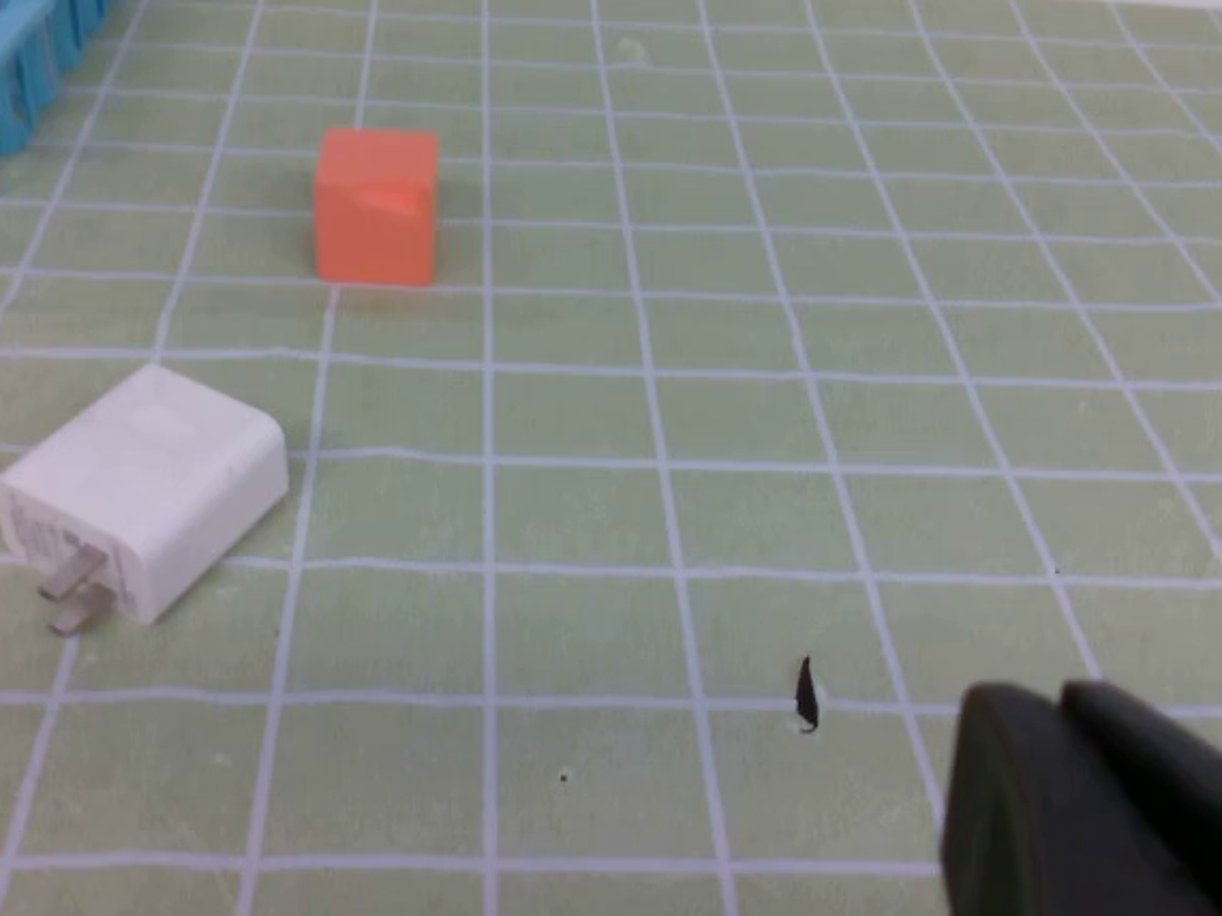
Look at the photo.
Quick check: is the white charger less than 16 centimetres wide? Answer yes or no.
yes

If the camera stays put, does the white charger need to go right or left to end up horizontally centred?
right

